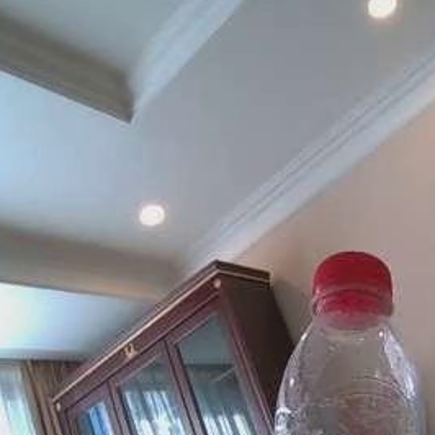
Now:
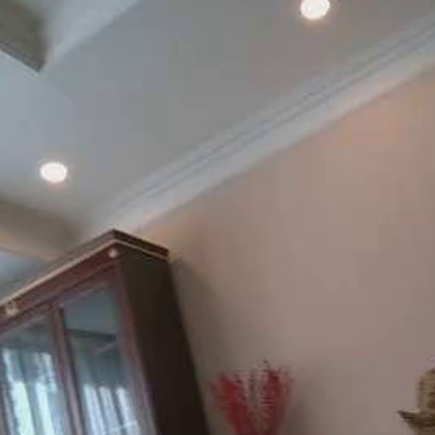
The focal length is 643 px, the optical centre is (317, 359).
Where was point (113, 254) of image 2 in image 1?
[218, 284]
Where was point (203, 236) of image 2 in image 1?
[301, 253]
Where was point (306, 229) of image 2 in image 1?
[403, 229]
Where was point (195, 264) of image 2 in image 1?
[296, 282]
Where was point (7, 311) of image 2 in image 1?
[126, 354]
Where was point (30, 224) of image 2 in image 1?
[136, 269]
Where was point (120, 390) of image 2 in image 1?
[237, 416]
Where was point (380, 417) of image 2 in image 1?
out of view
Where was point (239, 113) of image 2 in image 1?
[319, 126]
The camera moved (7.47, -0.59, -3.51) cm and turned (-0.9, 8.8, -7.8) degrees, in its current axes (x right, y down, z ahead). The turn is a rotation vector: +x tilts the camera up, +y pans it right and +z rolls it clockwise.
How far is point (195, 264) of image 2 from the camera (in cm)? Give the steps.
In image 1: (296, 282)
Lens distortion: small
Without the rotation = (296, 282) rotated by (0.9, -8.8, 7.8) degrees = (208, 261)
Disparity in x = 208 - 195 = 13 px
Pixels from centre = 208 - 317 = -109 px
Depth = (focal length · move right - pixels from centre · move ahead) / disparity = (643 · 7.47 - (-109) · (-3.51)) / 13 = (4803.21 - 382.59) / 13 = 4420.62 / 13 = 340.0 cm
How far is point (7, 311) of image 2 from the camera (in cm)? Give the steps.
In image 1: (126, 354)
Lens distortion: small
Without the rotation = (126, 354) rotated by (0.9, -8.8, 7.8) degrees = (16, 309)
Disparity in x = 16 - 7 = 9 px, too small to triangulate
Depth ≈ 333.4 cm
